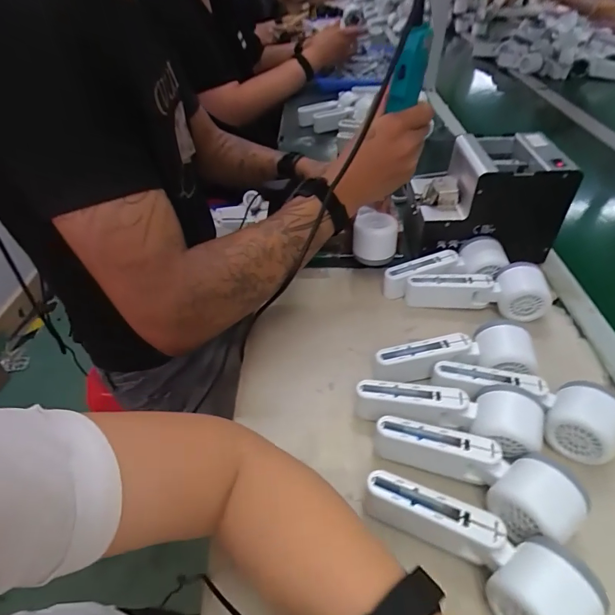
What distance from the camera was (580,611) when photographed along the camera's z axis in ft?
0.864

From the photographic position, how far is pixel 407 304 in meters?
0.531

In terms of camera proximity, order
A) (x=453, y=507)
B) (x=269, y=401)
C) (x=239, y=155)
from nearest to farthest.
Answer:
(x=453, y=507) → (x=269, y=401) → (x=239, y=155)

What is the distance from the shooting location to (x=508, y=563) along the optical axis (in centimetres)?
28.7

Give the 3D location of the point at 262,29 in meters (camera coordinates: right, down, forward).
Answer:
(-0.144, -0.886, 1.290)

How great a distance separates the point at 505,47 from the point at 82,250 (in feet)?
4.649

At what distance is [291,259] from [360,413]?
175 millimetres

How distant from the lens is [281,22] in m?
1.287

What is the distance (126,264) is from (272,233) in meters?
0.143

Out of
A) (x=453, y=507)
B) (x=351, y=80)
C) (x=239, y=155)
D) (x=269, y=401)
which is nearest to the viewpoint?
(x=453, y=507)

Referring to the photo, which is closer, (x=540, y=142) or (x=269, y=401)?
(x=269, y=401)

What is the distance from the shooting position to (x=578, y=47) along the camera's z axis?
1189mm

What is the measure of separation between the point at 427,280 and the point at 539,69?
105.8cm

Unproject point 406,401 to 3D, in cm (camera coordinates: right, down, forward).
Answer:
(9.4, 9.0, 38.4)

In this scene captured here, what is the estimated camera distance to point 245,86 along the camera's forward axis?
97.3 cm

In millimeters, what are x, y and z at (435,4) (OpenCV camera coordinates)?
(344, -813, 1088)

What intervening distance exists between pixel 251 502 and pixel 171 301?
7.66 inches

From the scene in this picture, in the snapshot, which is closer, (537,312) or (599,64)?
(537,312)

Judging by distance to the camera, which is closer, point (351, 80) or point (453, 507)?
point (453, 507)

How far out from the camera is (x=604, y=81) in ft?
3.846

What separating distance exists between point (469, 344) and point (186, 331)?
29.1cm

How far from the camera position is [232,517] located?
0.264 m

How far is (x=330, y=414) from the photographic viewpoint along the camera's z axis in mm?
417
